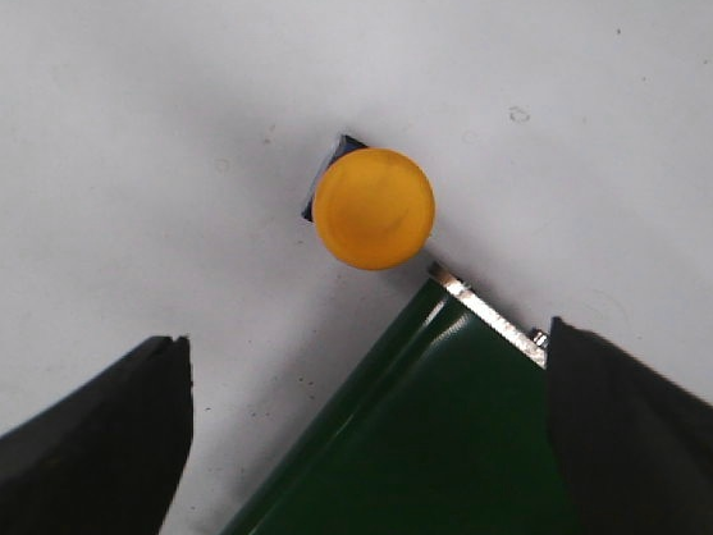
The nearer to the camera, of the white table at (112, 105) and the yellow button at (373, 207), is the yellow button.
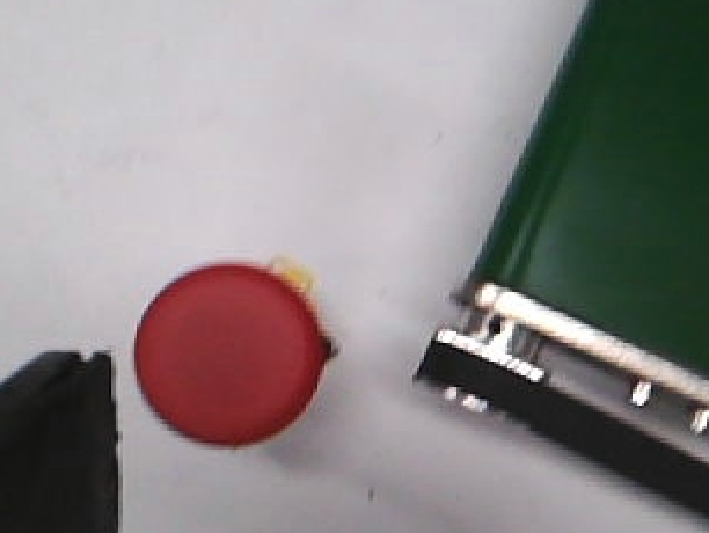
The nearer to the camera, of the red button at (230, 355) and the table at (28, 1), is the red button.
